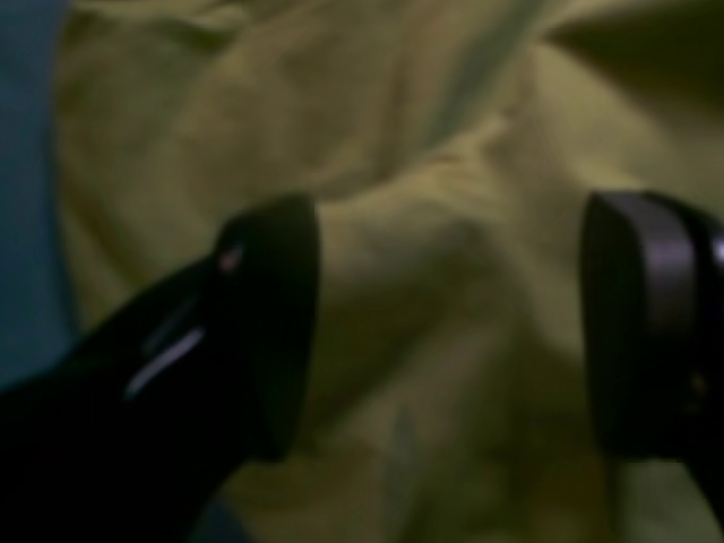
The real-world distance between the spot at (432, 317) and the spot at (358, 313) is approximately 0.021 m.
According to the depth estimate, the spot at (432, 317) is 0.176 m from the camera.
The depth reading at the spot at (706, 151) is 0.173 m.
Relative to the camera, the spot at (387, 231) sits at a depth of 0.174 m.
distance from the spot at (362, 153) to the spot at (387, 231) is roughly 0.035 m
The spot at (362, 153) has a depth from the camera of 0.197 m.
